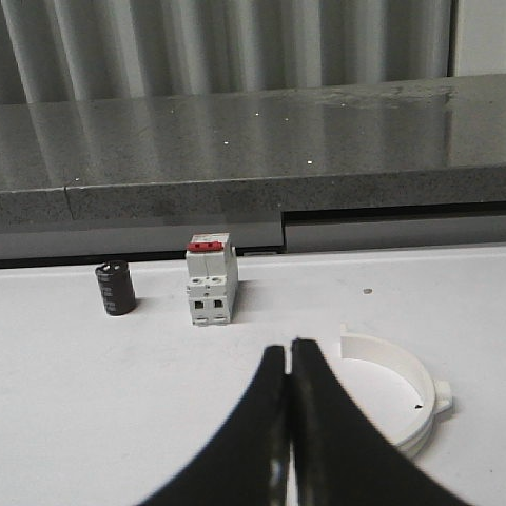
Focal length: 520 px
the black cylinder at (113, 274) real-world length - 53 millimetres
